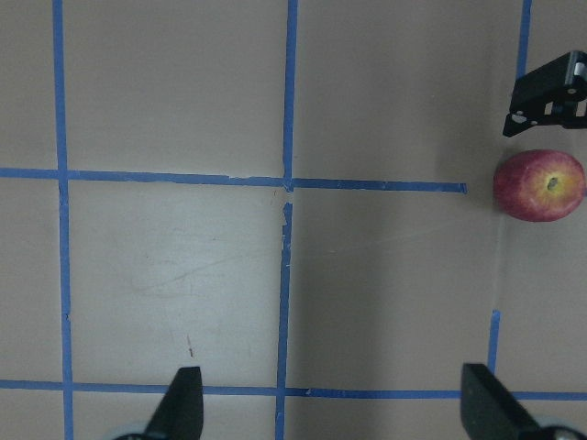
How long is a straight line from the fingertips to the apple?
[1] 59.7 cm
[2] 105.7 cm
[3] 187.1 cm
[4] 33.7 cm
4

